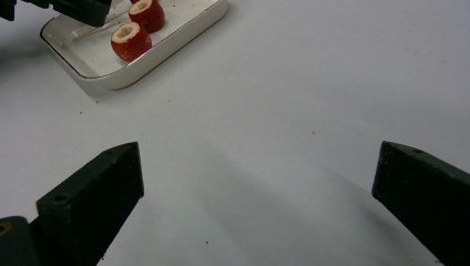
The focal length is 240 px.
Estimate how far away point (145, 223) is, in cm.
11.9
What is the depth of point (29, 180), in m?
0.150
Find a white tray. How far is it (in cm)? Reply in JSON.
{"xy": [87, 58], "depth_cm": 21.5}
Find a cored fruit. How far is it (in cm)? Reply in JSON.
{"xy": [131, 41], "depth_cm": 18.1}
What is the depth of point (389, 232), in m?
0.097
